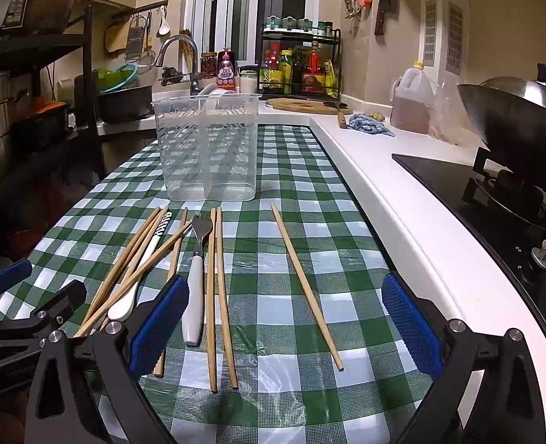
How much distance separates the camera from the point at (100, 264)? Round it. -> The point at (100, 264) sits about 23 centimetres away.
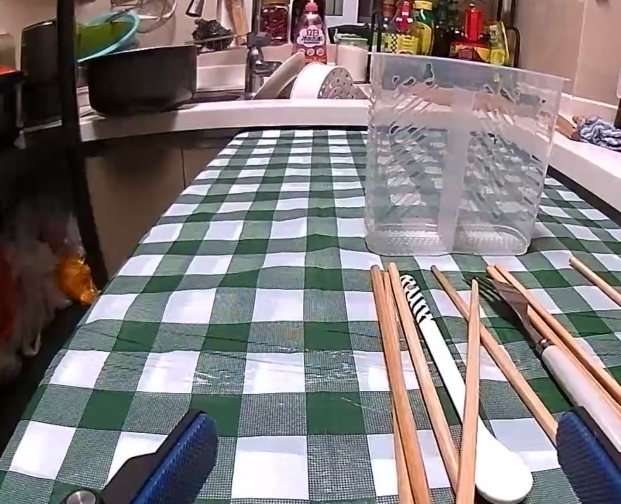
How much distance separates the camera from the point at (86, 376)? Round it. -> The point at (86, 376) sits about 21 centimetres away.
